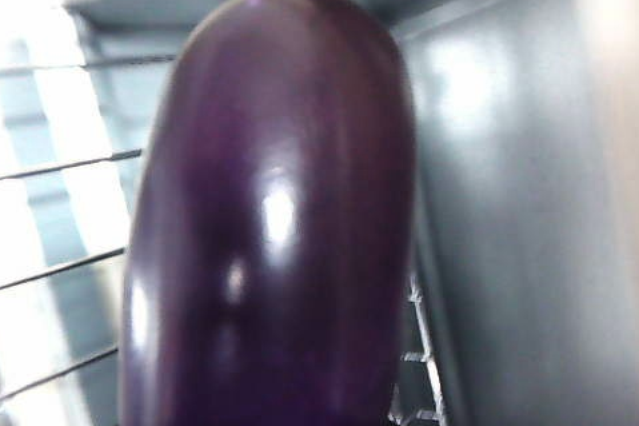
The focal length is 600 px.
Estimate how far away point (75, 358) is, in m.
0.222
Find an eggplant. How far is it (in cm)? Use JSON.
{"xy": [268, 301], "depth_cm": 7.9}
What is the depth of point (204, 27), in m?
0.085
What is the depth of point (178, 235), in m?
0.081
